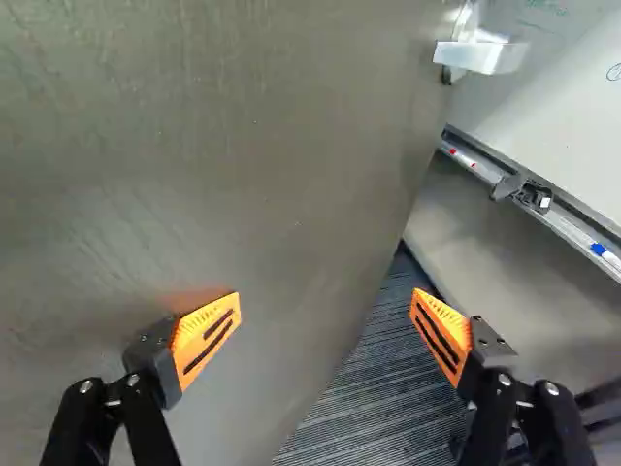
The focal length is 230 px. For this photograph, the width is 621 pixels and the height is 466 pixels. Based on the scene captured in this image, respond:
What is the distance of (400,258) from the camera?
1380 mm

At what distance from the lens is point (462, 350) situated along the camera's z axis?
0.386 ft

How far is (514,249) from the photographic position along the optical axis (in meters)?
0.868

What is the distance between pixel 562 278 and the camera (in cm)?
72.8

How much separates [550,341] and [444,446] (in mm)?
515

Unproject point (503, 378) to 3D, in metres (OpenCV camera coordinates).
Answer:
(0.082, 0.060, 0.101)

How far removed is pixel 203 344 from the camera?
0.454 feet

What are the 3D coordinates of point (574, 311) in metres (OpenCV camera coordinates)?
(0.806, 0.219, 0.704)

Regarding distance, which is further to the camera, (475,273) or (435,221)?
(435,221)

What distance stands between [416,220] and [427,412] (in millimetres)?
952

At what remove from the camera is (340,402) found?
0.869 meters

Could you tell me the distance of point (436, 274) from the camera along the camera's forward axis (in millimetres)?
1232

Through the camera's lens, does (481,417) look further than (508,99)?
No

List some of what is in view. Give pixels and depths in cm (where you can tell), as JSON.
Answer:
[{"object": "striped carpet", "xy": [377, 379], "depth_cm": 93.0}, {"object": "handle", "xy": [485, 57]}, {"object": "whiteboard", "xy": [563, 98], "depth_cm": 55.7}, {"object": "tray", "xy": [485, 170], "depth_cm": 75.9}]

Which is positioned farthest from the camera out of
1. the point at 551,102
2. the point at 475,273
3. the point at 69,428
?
the point at 475,273

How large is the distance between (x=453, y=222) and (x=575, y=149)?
1.985ft

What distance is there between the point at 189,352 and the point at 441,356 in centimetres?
14.6

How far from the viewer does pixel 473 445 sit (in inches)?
3.11
